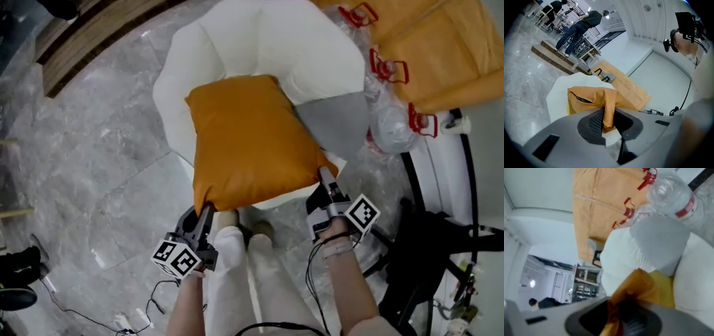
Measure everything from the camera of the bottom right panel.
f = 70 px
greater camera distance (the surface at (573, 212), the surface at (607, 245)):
The surface at (573, 212).
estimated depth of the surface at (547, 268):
5254 mm.
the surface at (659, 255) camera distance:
251 mm.
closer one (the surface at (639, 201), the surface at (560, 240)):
The surface at (639, 201).
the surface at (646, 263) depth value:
386 mm.
